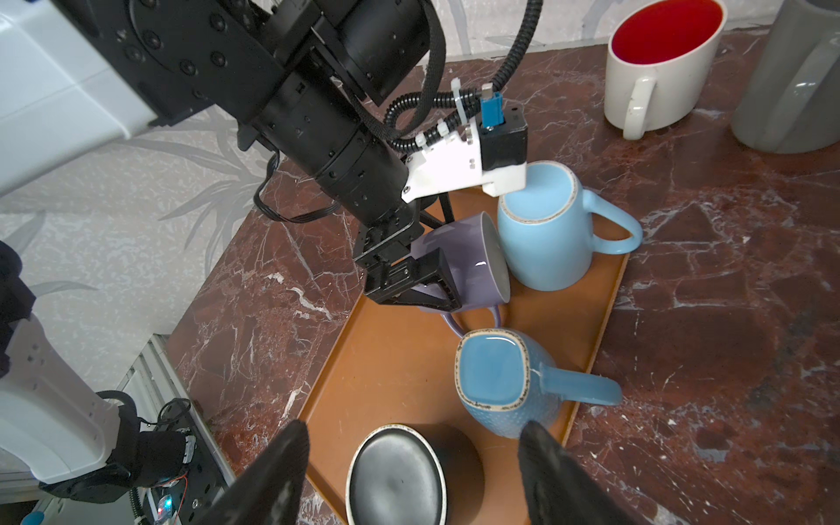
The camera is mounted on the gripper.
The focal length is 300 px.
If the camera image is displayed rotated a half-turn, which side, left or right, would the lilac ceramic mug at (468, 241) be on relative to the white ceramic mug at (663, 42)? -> right
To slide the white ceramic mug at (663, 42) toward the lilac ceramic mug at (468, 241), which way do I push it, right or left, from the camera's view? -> left
